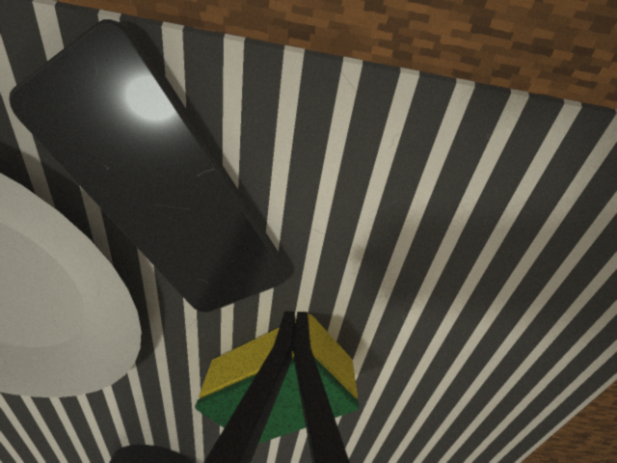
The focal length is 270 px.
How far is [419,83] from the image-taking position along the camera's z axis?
12.2 cm

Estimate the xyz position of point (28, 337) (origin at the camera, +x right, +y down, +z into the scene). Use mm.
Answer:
(-211, 79, 203)

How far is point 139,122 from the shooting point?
124 mm

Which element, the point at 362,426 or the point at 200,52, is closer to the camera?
the point at 200,52

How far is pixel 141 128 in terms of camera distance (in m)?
0.126

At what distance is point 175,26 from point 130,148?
0.057 meters

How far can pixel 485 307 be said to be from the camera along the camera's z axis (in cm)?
18.4

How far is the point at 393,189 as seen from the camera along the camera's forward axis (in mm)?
146

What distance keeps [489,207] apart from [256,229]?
13.0cm

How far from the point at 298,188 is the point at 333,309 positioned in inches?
3.58

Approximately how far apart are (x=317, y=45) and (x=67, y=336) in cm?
99.4

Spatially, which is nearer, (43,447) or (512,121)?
(512,121)

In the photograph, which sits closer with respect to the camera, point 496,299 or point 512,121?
point 512,121

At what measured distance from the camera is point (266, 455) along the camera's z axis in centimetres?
29.3

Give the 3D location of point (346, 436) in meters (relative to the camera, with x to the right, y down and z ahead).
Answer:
(0.038, 0.205, 0.270)

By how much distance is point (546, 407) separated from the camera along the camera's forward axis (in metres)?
0.239

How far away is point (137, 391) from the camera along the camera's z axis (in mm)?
240
